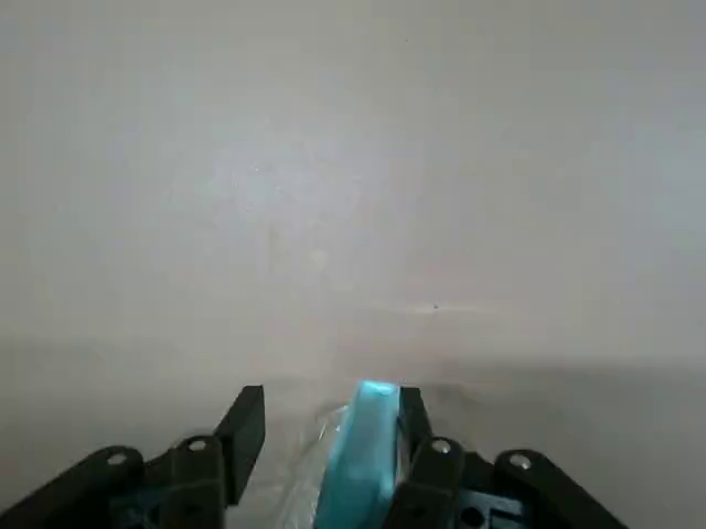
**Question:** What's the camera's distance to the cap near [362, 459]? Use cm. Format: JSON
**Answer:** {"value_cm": 13.4}

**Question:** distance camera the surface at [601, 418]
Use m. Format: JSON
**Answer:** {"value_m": 0.246}

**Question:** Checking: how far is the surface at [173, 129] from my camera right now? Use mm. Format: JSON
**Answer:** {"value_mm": 280}

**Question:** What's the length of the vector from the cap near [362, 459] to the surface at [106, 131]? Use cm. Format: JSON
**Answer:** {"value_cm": 27.4}

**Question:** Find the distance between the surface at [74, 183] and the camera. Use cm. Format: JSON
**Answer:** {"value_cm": 28.8}

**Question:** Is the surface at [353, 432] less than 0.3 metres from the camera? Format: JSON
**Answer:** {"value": true}

